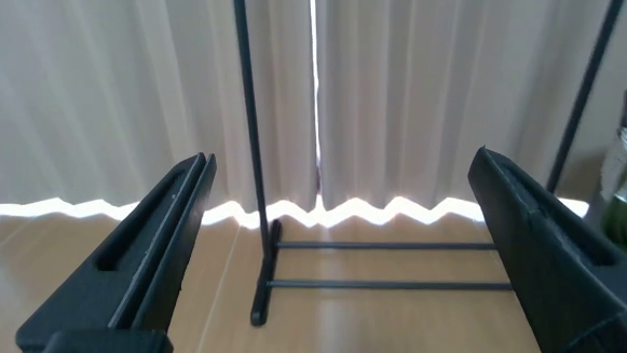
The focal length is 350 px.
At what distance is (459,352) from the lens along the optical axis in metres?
0.82

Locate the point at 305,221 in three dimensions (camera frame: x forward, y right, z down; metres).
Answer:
(1.221, -0.028, 0.156)

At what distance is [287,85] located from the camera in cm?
104.2

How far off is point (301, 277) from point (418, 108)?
2.001 feet

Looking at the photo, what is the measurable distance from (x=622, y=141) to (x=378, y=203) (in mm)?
667

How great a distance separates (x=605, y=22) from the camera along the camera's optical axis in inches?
28.96

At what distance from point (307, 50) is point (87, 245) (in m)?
0.94

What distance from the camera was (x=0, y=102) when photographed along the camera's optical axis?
1100 mm

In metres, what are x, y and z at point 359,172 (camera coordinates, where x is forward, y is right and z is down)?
(1.183, 0.153, -0.016)

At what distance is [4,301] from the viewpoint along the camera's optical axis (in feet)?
3.17

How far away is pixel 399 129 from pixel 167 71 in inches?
28.10

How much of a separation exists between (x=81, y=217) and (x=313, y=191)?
0.84 meters

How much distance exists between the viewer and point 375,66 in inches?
39.13

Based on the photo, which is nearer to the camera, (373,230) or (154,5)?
(154,5)

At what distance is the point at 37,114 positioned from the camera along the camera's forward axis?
3.662ft

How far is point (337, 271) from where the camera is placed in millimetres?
1036

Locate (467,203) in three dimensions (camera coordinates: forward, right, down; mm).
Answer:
(1224, 536, 93)

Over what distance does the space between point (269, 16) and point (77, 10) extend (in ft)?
1.70

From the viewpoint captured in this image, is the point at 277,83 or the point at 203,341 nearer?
the point at 203,341

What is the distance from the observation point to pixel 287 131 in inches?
44.06
